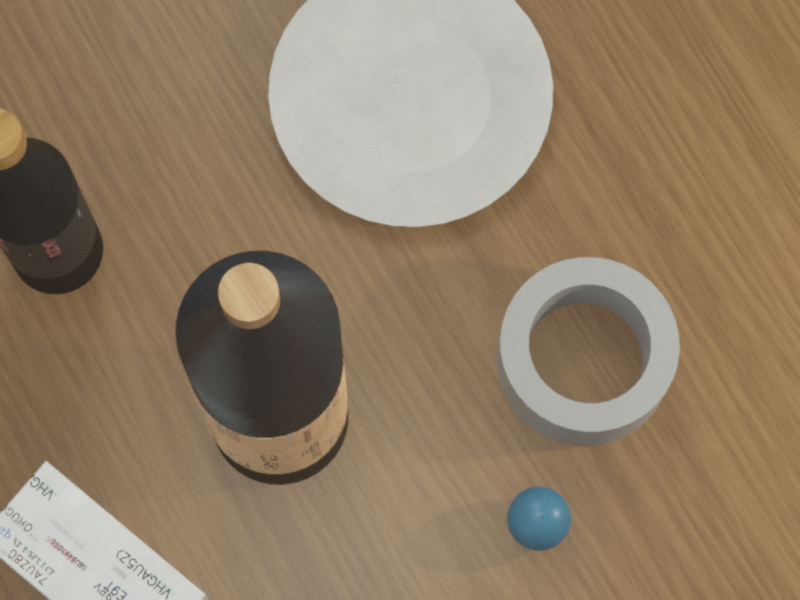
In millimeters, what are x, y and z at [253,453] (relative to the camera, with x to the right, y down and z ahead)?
(-86, 90, 1270)

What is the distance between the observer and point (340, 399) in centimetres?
126.1

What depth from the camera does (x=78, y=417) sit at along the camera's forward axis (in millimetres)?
1380

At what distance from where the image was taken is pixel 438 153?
1421 millimetres

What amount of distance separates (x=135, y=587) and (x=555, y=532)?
0.257m

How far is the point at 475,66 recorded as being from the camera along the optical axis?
1.437m

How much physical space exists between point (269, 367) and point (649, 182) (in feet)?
1.296

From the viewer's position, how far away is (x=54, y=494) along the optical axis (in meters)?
1.293

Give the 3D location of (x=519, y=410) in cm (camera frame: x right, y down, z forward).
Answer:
(7.5, 7.0, 136.6)

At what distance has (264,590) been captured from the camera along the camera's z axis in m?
1.353

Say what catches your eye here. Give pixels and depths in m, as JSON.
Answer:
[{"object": "ball", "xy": [539, 518], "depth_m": 1.325}, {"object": "plate", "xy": [410, 104], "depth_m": 1.430}]

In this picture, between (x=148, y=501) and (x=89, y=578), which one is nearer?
(x=89, y=578)

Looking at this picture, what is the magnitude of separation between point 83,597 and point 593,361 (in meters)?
0.357

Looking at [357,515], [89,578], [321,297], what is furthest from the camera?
[357,515]

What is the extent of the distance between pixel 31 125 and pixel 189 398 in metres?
0.213

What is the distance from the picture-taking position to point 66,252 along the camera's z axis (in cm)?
132.6

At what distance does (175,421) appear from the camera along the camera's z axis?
1.380 metres

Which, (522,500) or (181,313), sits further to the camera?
(522,500)
